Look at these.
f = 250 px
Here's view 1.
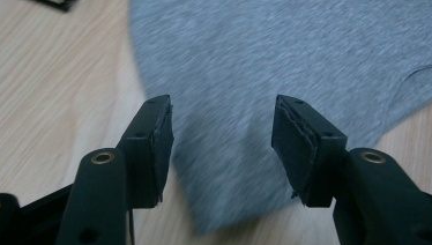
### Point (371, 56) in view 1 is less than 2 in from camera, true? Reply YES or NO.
NO

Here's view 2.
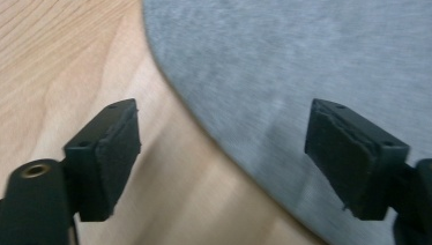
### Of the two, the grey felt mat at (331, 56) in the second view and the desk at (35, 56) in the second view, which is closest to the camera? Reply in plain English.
I'd say the desk.

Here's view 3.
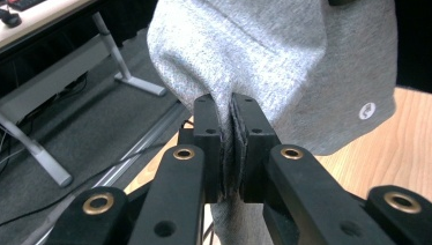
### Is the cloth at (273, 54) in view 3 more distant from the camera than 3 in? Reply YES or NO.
YES

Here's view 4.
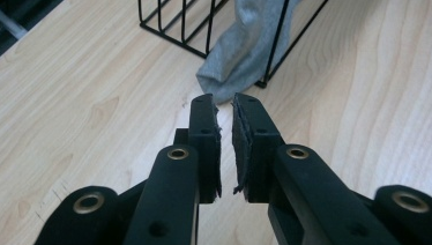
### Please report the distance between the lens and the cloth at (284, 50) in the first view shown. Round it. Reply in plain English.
Close to 6 in.

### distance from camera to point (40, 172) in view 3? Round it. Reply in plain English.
54 in, roughly.

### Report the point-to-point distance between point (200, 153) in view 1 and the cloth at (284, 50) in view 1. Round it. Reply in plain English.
Just about 3 in.

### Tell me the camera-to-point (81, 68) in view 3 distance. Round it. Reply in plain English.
Approximately 61 in.

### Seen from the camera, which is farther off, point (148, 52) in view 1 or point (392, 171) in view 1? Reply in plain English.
That's point (148, 52) in view 1.

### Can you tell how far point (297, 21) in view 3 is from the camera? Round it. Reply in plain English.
Looks like 6 in.

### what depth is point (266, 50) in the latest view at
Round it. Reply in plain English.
I'd say 9 in.

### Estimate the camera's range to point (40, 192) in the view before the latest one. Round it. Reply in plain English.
It's about 51 in away.

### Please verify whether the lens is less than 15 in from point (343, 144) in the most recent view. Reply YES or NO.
YES

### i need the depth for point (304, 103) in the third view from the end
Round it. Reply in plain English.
About 5 in.

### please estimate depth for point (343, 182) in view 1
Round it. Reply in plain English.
It's roughly 3 in from the lens.

